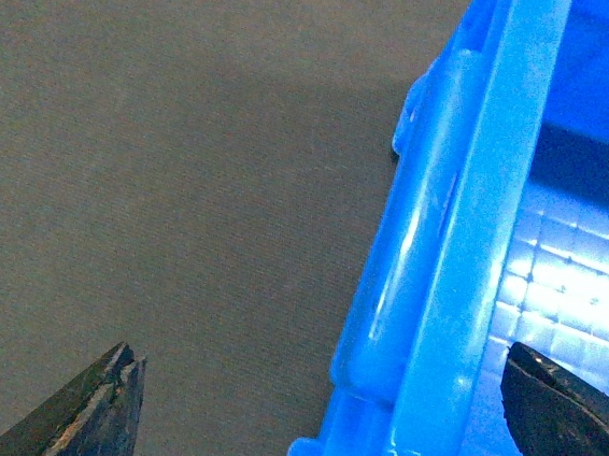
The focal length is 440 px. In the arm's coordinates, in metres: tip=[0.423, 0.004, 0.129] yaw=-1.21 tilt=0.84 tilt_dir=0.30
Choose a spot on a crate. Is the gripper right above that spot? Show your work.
Crate: pixel (496, 248)
Going straight down, the gripper lands at: (323, 361)
Gap right in the picture ≈ 0.036 m
Gap up in the picture ≈ 0.022 m
Picture right, in the arm's axes = (cos(yaw), sin(yaw)) = (cos(-1.21), sin(-1.21)) = (0.353, -0.936)
Picture up, in the arm's axes = (-sin(yaw), cos(yaw)) = (0.936, 0.353)
Move = gap right × picture right + gap up × picture up = 0.036 × (0.353, -0.936) + 0.022 × (0.936, 0.353) = (0.033, -0.026) m
Goal = tip + move = (0.423, 0.004) + (0.033, -0.026) = (0.456, -0.022) m
Length of the move = √(0.033² + (-0.026)²) = 0.042 m
Lined up (within 0.02 m)? 0.042 ≥ 0.02, so no
